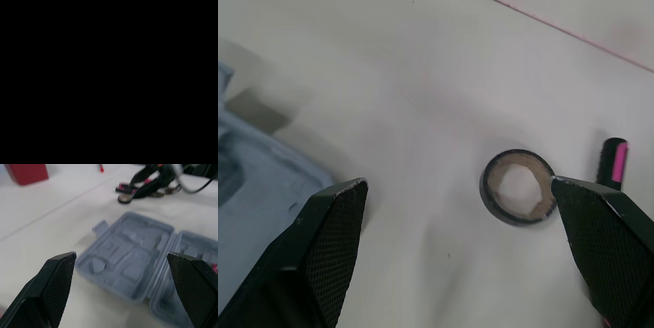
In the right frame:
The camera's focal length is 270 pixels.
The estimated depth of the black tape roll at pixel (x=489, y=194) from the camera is 148 mm.
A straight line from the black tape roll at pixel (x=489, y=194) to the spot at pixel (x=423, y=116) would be 62 mm long.
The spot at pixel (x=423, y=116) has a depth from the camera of 166 mm.
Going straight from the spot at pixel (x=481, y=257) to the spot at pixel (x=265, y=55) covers 186 mm.
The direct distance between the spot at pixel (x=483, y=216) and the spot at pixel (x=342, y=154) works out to 87 mm.
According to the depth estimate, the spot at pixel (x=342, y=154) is 152 mm from the camera.
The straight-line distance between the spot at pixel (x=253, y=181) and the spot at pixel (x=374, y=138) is 68 mm.
